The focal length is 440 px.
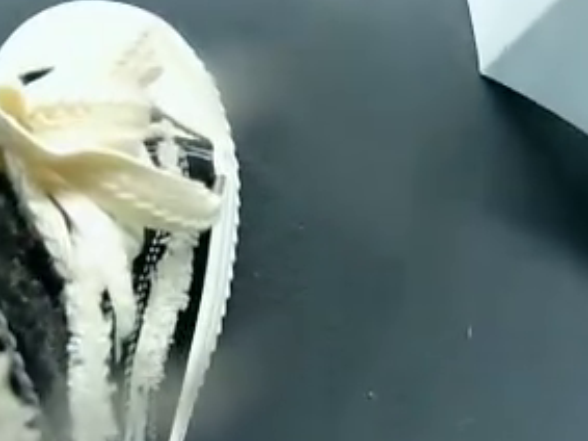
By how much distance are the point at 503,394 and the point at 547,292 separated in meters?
0.056

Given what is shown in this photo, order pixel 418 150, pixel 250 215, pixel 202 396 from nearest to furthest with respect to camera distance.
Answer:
1. pixel 202 396
2. pixel 250 215
3. pixel 418 150

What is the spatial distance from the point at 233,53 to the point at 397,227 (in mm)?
101

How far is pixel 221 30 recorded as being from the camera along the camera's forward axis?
18.6 cm

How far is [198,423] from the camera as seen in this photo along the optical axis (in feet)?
0.475

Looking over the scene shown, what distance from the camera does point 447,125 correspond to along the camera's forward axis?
7.84 inches

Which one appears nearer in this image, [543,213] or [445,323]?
[445,323]

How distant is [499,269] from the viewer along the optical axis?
18.8cm

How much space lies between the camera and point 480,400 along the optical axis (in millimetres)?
173

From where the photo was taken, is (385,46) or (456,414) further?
(385,46)

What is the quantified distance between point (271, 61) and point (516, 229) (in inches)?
5.36

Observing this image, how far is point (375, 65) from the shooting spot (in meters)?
0.198

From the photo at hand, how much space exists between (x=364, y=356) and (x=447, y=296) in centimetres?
4.6

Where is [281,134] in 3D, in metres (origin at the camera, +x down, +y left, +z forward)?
(-0.035, 0.004, 0.178)

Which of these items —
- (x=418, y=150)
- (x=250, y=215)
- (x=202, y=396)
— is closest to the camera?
(x=202, y=396)

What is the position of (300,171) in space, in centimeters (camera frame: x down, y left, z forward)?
(-2.0, -0.3, 17.6)

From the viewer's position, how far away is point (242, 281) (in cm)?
16.1

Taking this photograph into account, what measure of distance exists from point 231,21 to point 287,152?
0.230ft

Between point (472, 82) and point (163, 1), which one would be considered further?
point (472, 82)

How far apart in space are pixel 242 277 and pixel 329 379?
0.168 feet

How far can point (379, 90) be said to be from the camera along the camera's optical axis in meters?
0.195

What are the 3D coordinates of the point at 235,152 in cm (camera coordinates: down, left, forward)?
(-2.7, 2.2, 17.1)

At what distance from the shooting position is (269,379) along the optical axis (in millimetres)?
155
